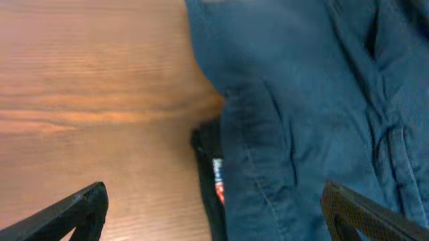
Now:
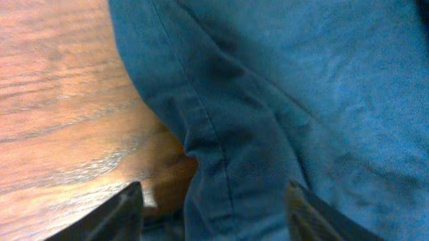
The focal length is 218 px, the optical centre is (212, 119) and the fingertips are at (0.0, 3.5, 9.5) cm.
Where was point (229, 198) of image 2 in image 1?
[239, 126]
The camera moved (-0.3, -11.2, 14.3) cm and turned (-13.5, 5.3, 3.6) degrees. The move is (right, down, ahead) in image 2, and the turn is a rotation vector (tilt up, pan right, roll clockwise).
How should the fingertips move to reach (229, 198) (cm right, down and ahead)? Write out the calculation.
Match in image 1: (239, 126)
Lens distortion: small
Without the rotation = (239, 126) rotated by (13.5, -5.3, -3.6) degrees = (218, 73)
Shift in y = 73 − 198 = -125 px
Pixels from centre = 73 − 119 = -46 px
Depth = (focal length × move down − pixels from centre × move ahead) / shift = (218 × (-11.2) − (-46) × 14.3) / (-125) = (-2441.6 − (-657.8)) / (-125) = -1783.8 / (-125) = 14.3 cm
Right of the camera = (x − centre x) × depth / focal length = (229 − 212) × 14.3 / 218 = 1.1 cm
Down from the camera = (y − centre y) × depth / focal length = (198 − 119) × 14.3 / 218 = 5.2 cm
From the fingertips = (right, down, depth) − fingertips = (1.1, 5.2, 14.3) − (0.0, 3.5, 9.5) = (1.1, 1.7, 4.8) cm
Between the fingers? no
